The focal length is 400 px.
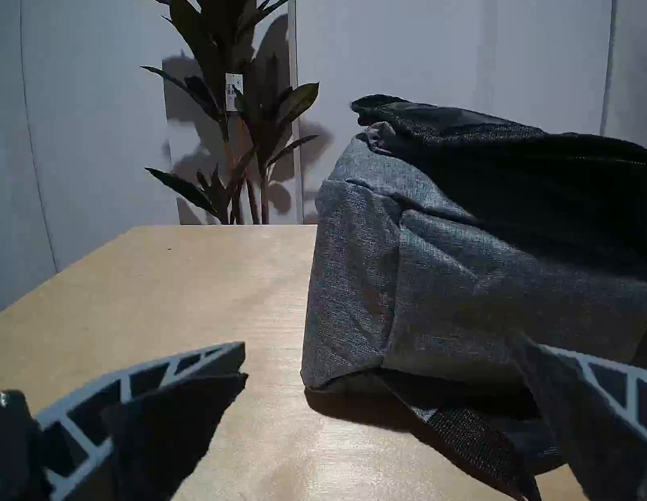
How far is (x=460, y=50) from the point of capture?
155.7 centimetres

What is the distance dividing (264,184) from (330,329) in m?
1.404

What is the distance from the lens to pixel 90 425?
0.076 meters

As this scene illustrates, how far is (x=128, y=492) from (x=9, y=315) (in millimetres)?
429

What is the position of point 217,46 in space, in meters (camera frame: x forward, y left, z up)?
(1.305, 0.369, 0.682)

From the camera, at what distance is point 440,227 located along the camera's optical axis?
0.632ft

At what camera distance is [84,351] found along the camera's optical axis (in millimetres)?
336

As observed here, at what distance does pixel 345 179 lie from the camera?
0.682 feet

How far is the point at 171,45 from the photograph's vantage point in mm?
1489

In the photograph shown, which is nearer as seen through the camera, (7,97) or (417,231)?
(417,231)

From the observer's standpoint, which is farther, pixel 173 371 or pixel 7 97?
pixel 7 97

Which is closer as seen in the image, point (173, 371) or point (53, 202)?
point (173, 371)

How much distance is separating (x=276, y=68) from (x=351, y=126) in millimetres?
421

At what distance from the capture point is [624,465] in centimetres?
5.9

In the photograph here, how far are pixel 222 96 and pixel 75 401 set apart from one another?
140.5 centimetres

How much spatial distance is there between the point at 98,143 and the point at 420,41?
1493 mm

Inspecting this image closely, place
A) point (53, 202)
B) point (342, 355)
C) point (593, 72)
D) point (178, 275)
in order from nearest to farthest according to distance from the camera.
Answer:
point (342, 355) → point (178, 275) → point (593, 72) → point (53, 202)

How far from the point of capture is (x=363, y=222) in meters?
0.201

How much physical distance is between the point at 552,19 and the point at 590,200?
5.209ft

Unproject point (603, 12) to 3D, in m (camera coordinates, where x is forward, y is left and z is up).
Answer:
(1.280, -1.098, 0.964)

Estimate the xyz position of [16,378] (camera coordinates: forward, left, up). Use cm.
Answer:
(29.8, 24.6, -10.1)

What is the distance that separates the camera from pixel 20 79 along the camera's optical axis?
5.524 ft

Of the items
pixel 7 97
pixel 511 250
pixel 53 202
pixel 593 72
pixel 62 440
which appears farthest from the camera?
pixel 53 202
